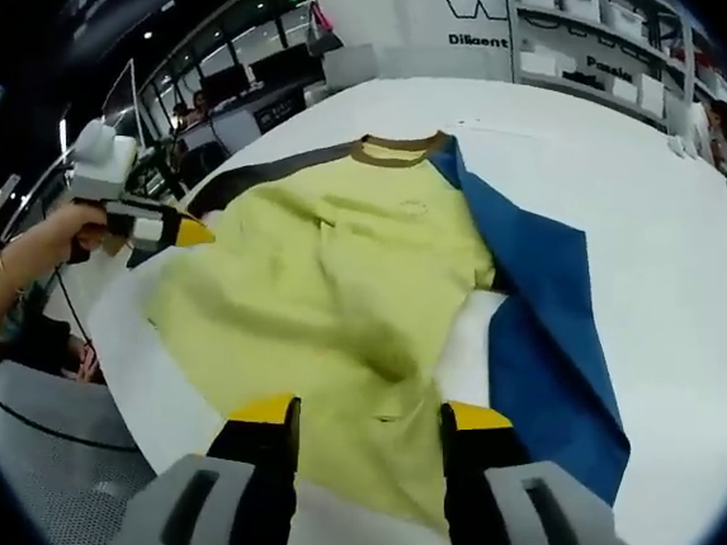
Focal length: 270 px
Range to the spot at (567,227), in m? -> The depth is 0.144 m.
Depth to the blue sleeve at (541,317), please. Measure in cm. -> Looks like 13.0 cm.
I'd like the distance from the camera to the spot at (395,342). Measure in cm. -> I'd say 14.4 cm.
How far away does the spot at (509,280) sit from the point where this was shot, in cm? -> 15.7 cm or so.
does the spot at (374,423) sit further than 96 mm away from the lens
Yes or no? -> yes
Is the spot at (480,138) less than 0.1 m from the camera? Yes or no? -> no
